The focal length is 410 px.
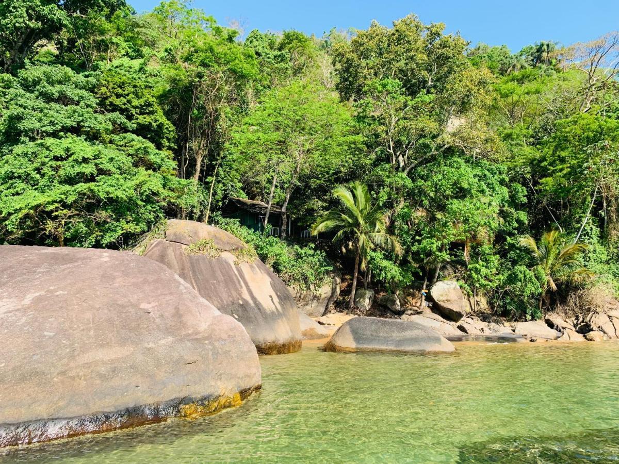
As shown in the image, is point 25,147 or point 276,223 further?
point 276,223

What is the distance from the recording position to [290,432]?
19.1ft

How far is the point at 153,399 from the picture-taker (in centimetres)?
594

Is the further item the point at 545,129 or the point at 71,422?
the point at 545,129

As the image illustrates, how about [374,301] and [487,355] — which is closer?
[487,355]

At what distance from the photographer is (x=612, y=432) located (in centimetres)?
612

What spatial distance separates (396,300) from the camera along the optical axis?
1797 centimetres

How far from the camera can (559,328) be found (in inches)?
653

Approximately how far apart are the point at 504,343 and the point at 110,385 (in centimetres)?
1355

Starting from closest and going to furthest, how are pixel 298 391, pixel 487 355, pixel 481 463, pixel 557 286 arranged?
pixel 481 463, pixel 298 391, pixel 487 355, pixel 557 286

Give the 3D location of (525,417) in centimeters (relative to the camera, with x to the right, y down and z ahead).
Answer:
(353, 302, 669)

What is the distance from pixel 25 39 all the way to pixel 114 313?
18604mm

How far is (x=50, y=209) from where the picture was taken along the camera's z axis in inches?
479

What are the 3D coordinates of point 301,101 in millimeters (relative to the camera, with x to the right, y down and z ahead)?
(-370, -6058, 19016)

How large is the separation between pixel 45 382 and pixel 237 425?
263 cm

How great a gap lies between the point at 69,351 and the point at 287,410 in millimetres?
3374

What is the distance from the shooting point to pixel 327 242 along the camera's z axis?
2072 cm

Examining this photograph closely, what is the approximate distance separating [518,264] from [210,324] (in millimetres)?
15454

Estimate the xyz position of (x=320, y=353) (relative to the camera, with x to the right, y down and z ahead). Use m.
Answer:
(0.32, 3.47, 11.71)

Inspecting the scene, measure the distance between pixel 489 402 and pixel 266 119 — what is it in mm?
14578

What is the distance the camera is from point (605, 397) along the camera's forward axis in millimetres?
7898

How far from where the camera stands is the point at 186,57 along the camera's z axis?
1814 centimetres

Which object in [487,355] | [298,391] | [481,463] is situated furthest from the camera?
[487,355]
